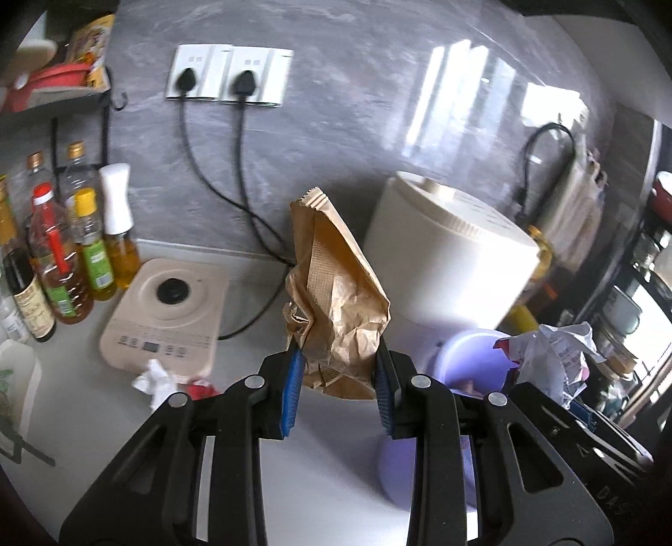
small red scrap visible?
yes
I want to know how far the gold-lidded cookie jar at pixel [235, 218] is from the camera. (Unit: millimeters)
not in the image
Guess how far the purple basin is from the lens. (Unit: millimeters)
239mm
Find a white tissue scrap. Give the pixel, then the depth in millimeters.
[153, 380], 200mm
